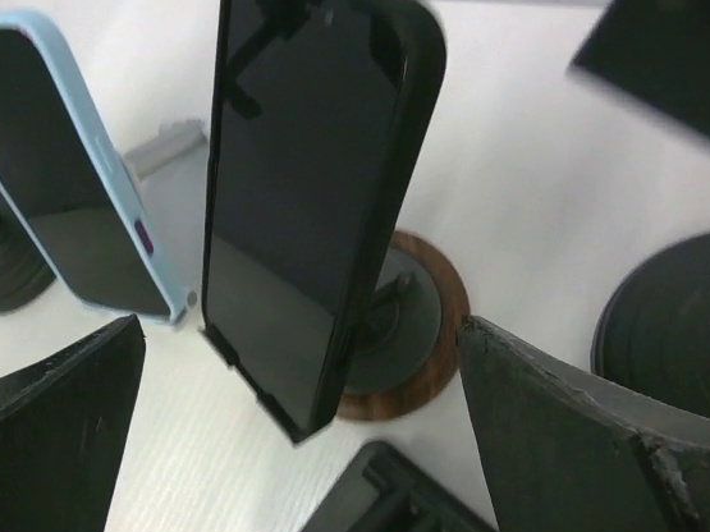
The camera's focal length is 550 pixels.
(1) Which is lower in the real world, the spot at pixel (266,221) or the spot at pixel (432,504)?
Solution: spot at pixel (432,504)
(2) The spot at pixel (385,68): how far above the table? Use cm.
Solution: 14.9
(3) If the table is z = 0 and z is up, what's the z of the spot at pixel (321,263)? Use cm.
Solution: 10.5
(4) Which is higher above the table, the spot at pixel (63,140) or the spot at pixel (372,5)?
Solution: spot at pixel (372,5)
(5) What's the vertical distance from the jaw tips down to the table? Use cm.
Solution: 11.2
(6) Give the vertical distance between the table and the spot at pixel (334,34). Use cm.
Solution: 15.1
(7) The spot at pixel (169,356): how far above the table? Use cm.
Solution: 0.0
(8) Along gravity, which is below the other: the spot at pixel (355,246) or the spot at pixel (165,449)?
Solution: spot at pixel (165,449)
